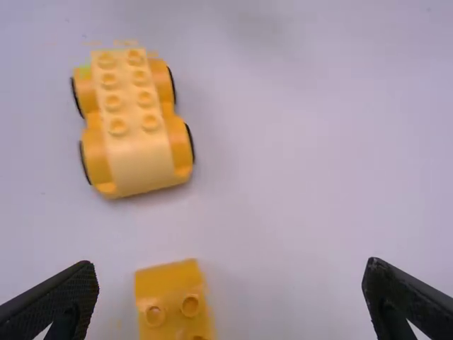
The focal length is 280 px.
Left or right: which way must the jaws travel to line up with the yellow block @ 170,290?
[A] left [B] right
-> A
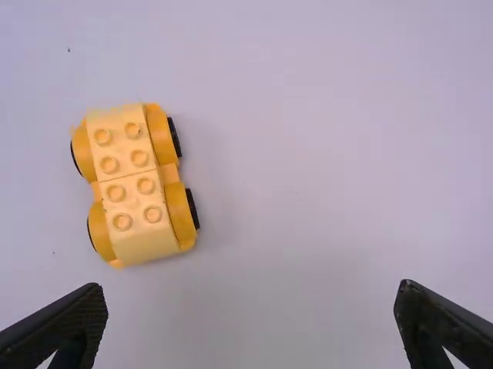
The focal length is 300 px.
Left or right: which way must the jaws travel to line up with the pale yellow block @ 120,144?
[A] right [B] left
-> B
